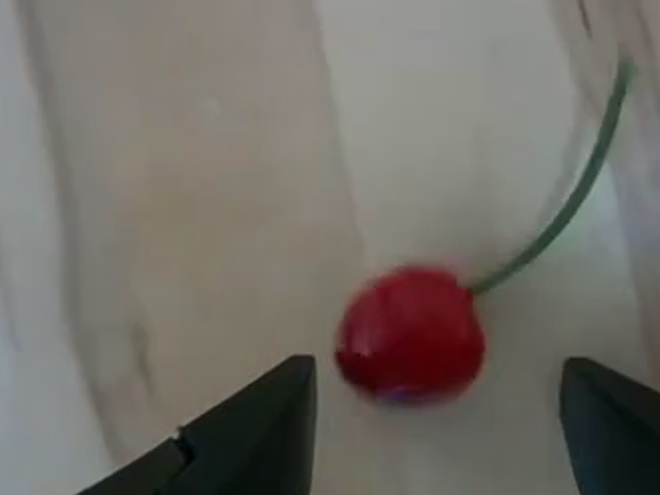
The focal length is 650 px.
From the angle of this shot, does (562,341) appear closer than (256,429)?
No

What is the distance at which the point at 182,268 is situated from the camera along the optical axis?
0.408 feet

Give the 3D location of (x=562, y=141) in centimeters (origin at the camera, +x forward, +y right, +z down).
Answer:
(11.1, 4.0, -1.8)

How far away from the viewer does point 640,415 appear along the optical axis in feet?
0.254

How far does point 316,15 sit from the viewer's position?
120 mm

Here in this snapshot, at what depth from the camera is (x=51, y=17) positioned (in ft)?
0.427

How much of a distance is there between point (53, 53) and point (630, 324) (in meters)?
0.118

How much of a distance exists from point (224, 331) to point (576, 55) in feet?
0.262

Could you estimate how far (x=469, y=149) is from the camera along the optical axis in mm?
114

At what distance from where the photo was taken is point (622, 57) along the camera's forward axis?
0.109 meters

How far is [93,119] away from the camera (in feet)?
0.420

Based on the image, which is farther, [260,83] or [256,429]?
[260,83]

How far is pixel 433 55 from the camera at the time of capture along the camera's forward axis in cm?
11.6

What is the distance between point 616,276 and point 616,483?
0.040 meters

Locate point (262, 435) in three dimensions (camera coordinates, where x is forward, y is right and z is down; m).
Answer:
(0.076, -0.008, 0.022)

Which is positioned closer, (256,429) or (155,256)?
(256,429)

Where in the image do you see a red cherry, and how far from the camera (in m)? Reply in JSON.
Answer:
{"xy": [415, 333], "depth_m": 0.098}

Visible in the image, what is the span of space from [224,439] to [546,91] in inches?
3.11
